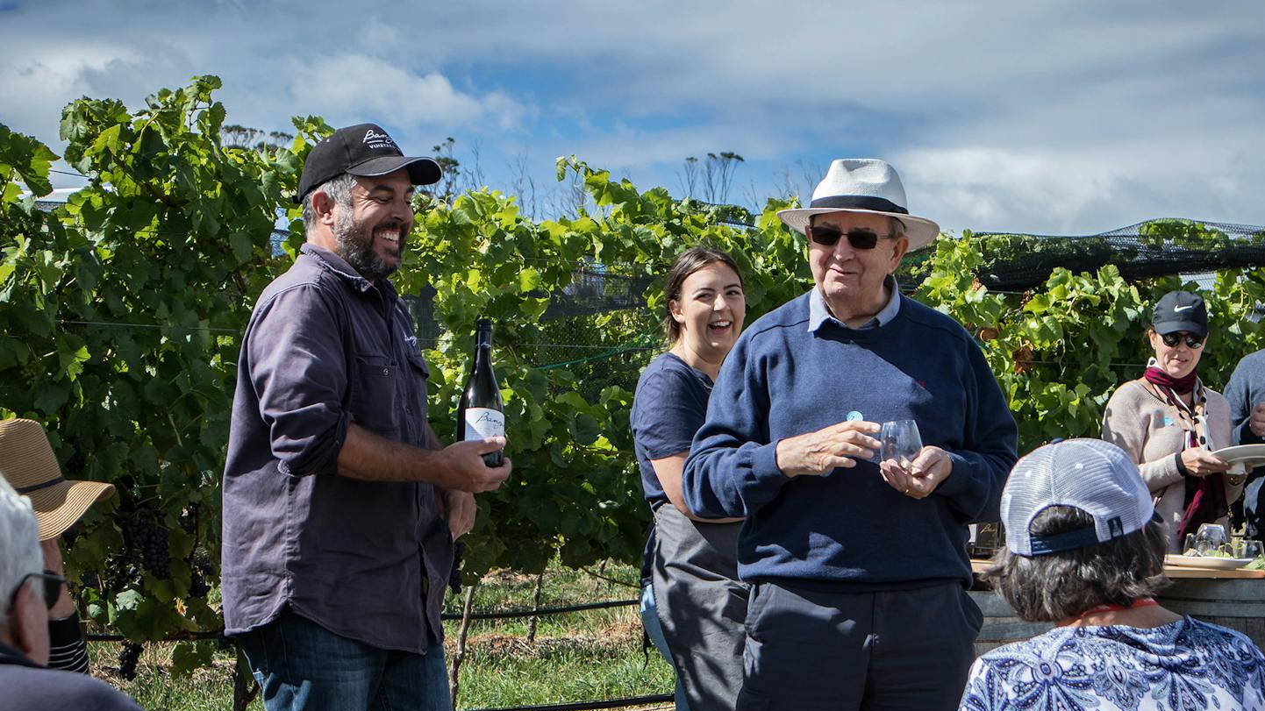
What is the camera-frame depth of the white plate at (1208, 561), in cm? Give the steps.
Edge pixels: (1164, 558), (1251, 563)
Actual span across the line of sight: about 25.0 cm
Span in the image = sqrt((1251 - 1164)^2 + (563 - 558)^2) = 87 px
Focal length: about 1360 px
Depth = focal length * actual span / span in the image = 1360 * 25.0 / 87 = 390.8 cm
